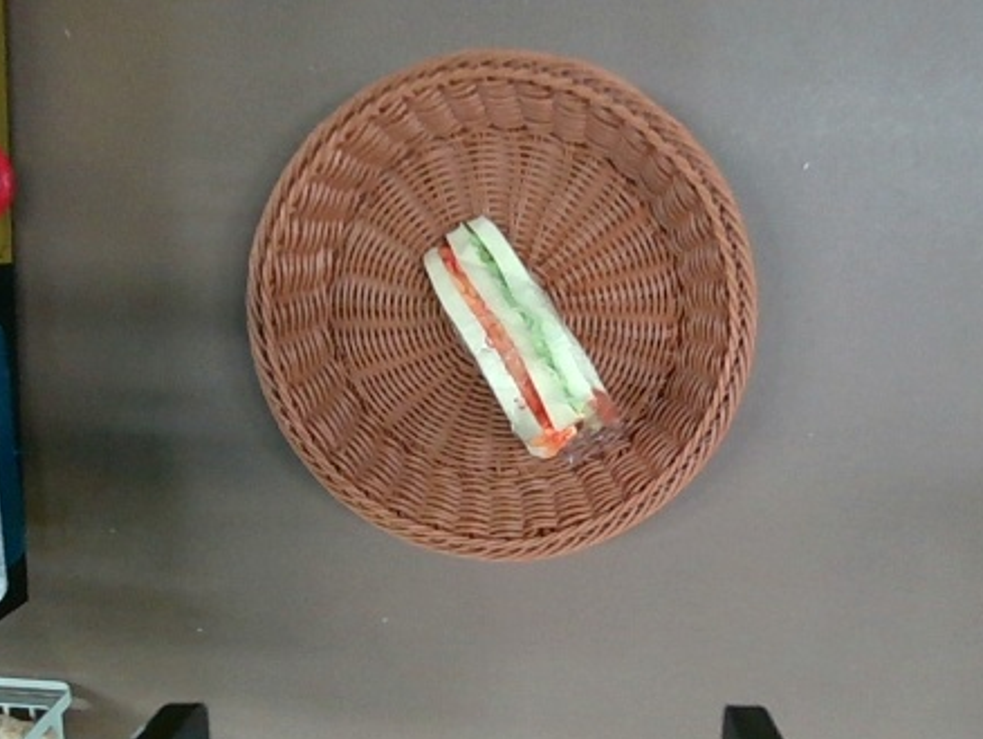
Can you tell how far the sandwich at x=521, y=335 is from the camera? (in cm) 46.5
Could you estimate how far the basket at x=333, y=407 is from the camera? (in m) 0.546
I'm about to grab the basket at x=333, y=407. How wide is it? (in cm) 29.3
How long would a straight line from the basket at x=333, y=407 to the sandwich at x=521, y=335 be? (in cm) 14.9
